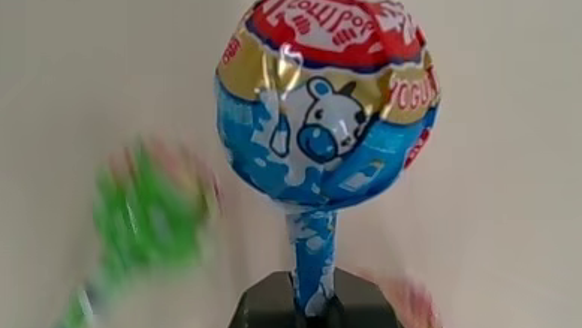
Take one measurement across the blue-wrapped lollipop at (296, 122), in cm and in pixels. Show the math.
True size: about 2.7 cm
Opposite edges: (215, 72), (392, 182)
Size in pixels = sqrt((392 - 215)^2 + (182 - 72)^2) = 208 px
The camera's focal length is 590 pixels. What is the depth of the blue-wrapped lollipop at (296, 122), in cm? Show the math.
Depth = focal length * true size / size in pixels = 590 * 2.7 / 208 = 7.7 cm
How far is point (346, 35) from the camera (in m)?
0.072
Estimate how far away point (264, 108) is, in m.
0.073
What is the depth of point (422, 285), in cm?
13.9
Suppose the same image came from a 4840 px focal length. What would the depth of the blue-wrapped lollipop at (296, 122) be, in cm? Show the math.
Depth = focal length * true size / size in pixels = 4840 * 2.7 / 208 = 62.8 cm
